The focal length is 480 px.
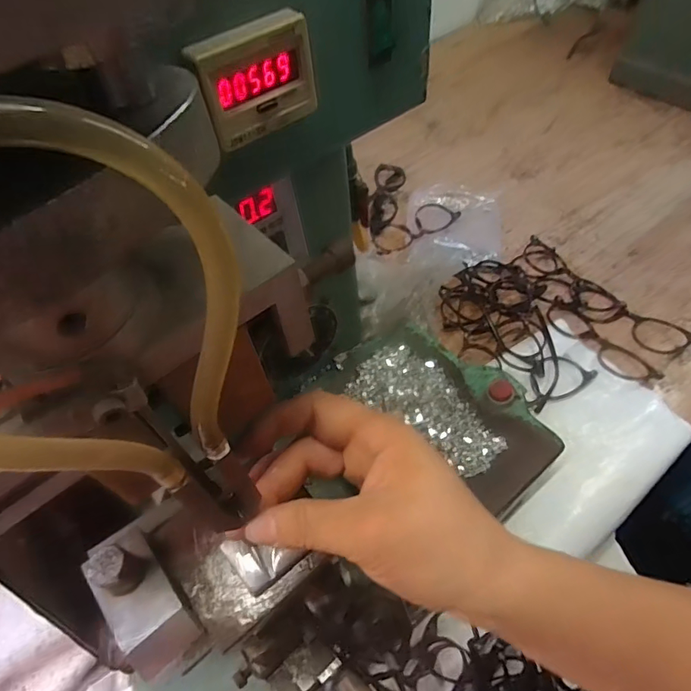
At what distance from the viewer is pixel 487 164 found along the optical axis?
2.845 ft

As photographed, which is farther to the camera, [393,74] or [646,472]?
[646,472]

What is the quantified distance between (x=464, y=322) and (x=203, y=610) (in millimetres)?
441

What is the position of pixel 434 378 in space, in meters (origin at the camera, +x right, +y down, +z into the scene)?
(0.086, 0.032, 0.460)

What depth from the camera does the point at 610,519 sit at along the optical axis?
0.469m

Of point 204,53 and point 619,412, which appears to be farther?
point 619,412

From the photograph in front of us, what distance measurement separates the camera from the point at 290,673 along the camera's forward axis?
318mm

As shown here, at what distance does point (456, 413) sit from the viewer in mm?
433

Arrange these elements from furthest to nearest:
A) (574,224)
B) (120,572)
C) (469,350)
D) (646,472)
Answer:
1. (574,224)
2. (469,350)
3. (646,472)
4. (120,572)

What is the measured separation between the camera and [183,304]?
0.143 m

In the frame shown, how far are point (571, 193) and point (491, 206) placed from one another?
146 mm

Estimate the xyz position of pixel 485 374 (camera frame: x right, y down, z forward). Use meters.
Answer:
(0.132, 0.028, 0.448)

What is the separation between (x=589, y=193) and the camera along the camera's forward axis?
0.779 meters

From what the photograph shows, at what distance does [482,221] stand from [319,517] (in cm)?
63.8

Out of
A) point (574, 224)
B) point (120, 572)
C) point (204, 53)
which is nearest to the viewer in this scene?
point (204, 53)

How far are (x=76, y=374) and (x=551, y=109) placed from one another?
1.054 metres

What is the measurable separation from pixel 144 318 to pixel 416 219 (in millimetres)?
638

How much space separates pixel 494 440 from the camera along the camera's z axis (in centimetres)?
41.7

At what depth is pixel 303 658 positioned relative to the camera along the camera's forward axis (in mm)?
322

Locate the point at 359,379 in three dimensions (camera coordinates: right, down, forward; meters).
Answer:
(0.013, 0.034, 0.463)

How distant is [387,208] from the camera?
0.754 meters

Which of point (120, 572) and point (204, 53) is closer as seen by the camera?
point (204, 53)

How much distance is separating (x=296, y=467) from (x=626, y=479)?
0.393m
